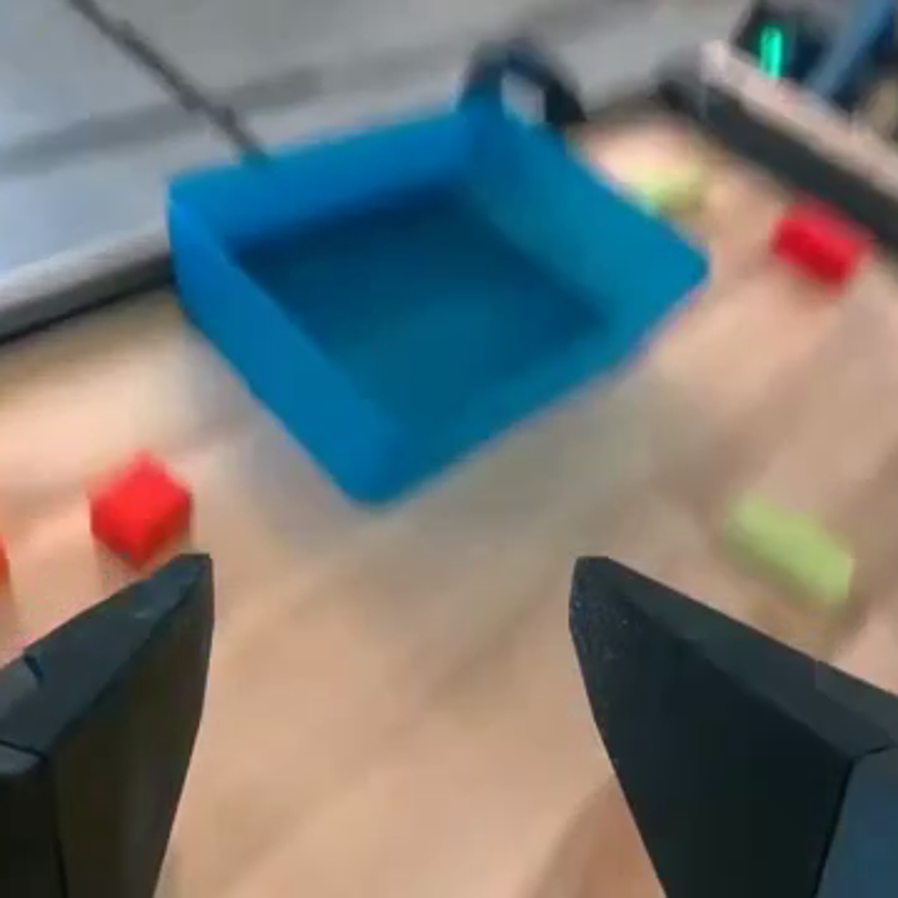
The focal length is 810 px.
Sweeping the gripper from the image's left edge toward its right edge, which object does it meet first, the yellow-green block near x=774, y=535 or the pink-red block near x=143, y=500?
the pink-red block

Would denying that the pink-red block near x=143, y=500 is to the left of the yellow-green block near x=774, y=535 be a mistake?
yes

